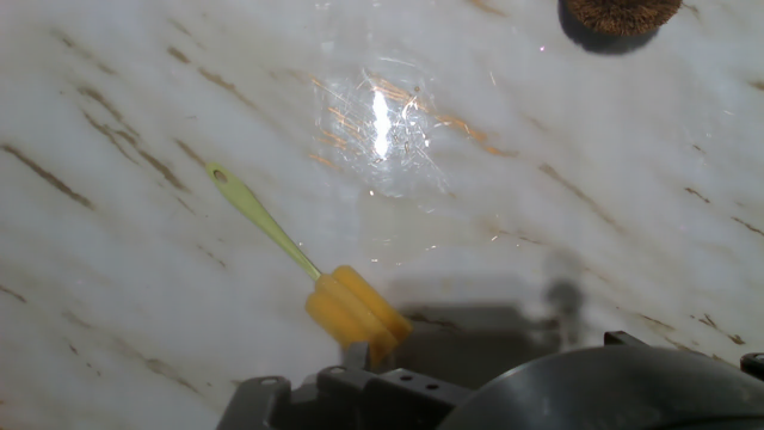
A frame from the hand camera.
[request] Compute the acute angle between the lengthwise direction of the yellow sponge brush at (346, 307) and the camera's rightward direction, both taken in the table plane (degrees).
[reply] 41°
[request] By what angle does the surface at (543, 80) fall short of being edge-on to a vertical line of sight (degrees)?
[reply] 90°
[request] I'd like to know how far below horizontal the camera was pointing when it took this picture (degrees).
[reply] 88°
